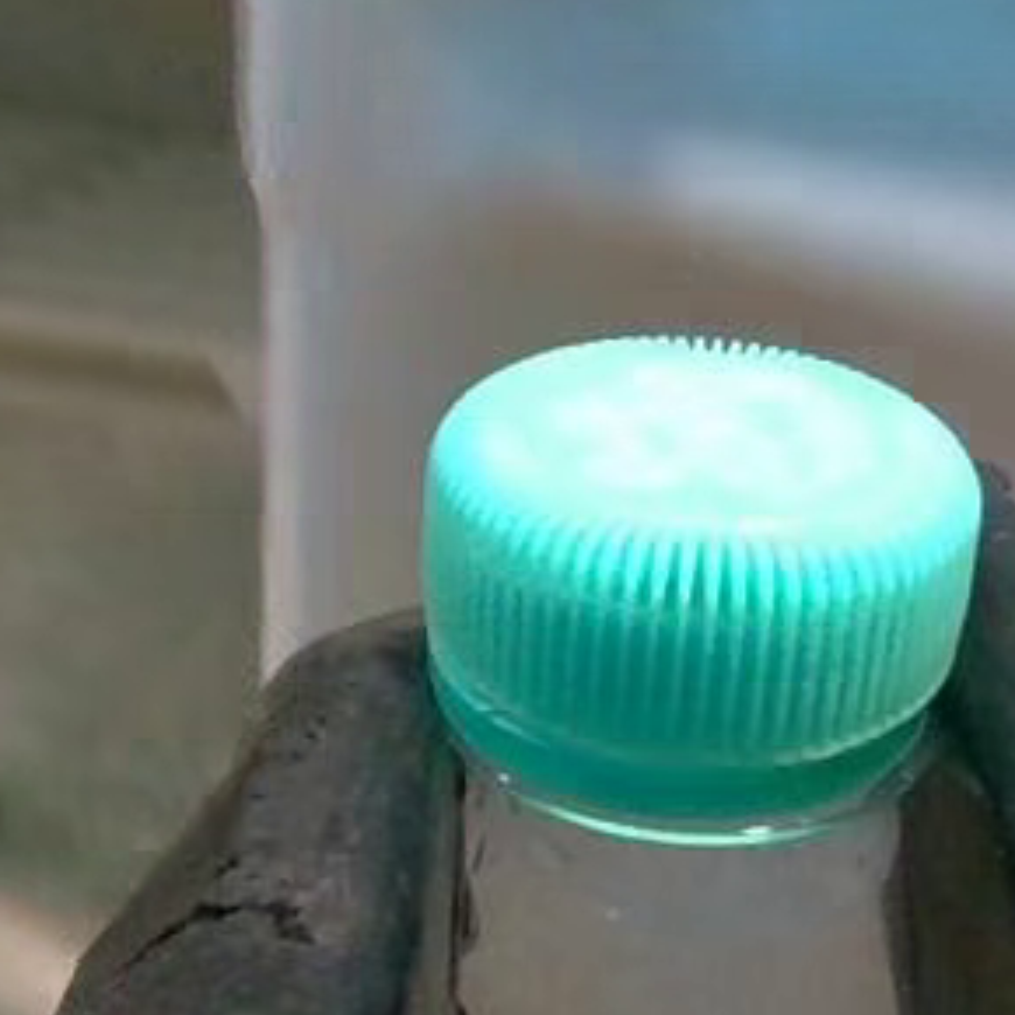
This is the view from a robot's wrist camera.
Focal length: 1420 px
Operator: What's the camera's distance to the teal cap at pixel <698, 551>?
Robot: approximately 0.07 m
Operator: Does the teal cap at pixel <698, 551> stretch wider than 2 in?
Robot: no
